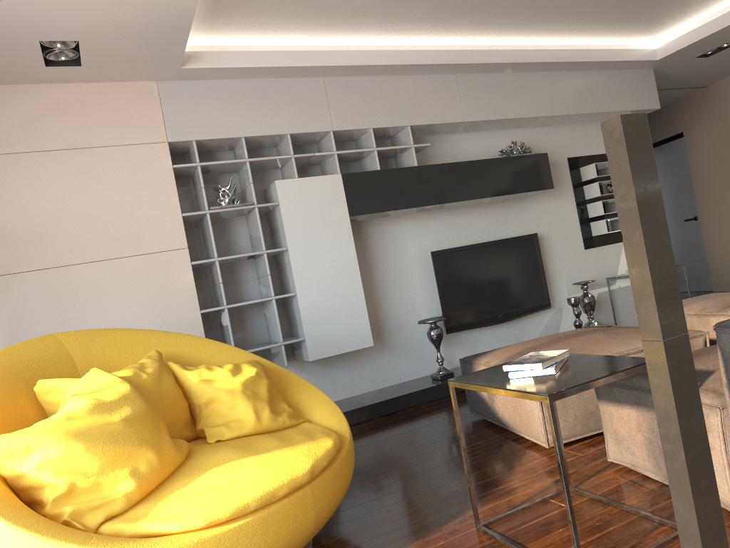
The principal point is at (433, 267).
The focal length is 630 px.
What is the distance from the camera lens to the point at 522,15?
183 inches

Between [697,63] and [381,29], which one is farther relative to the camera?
[697,63]

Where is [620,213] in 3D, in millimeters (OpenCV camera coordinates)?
(486, -141, 1634)

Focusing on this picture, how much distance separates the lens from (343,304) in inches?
178

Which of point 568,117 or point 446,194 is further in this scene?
point 568,117

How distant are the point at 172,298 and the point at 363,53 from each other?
7.07 ft

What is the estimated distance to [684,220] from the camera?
27.5 ft

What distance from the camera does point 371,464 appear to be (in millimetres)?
3379

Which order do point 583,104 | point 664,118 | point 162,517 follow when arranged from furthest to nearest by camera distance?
point 664,118 → point 583,104 → point 162,517

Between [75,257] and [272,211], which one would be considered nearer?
[75,257]

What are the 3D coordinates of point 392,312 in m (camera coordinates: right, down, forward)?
(-0.34, 0.36, 5.10)

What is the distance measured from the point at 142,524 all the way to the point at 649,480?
1.81m

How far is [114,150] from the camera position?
3.92 m

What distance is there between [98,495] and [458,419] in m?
1.19

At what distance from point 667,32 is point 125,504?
18.7 feet

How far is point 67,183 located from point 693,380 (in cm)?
369

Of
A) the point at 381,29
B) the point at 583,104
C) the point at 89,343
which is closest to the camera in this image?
the point at 89,343

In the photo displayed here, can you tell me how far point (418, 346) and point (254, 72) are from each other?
7.98 ft

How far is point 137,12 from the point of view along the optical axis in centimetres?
313

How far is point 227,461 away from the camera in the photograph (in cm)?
222

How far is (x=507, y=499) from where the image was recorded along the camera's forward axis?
8.32ft

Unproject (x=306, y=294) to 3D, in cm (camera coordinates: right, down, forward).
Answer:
(-89, 19, 439)

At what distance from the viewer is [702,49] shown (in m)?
5.83
